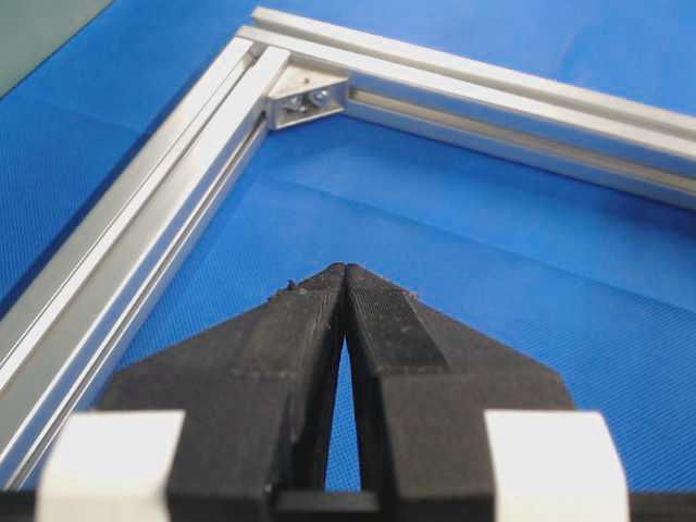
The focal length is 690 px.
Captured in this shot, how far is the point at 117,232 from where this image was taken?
0.815ft

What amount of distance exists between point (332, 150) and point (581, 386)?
149mm

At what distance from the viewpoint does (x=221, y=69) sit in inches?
12.49

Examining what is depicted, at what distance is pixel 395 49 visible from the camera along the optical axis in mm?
332

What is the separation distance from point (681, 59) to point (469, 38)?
12.2 cm

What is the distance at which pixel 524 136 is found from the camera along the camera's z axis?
0.318 metres

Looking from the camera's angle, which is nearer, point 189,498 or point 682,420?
point 189,498

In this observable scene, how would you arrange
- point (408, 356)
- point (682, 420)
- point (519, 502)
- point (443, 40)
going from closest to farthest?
point (519, 502) < point (408, 356) < point (682, 420) < point (443, 40)

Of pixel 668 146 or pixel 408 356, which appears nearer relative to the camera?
pixel 408 356

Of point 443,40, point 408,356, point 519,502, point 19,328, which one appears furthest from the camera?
point 443,40

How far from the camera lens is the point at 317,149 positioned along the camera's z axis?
32.0 cm

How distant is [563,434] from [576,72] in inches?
13.66

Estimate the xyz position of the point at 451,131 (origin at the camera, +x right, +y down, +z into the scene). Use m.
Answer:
(0.054, -0.058, 0.321)

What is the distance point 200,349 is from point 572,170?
265mm

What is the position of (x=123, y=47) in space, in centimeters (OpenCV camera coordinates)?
(-11.1, -10.9, 36.0)

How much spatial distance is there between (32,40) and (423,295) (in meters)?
0.234

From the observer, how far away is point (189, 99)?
0.300 m

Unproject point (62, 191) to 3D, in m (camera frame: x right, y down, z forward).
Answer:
(-0.116, -0.027, 0.292)

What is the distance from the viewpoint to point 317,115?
32.8 cm

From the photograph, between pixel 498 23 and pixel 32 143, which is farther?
pixel 498 23

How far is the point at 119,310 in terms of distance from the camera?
233 mm

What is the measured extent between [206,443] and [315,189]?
24.2 cm

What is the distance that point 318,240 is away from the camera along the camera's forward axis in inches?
11.19
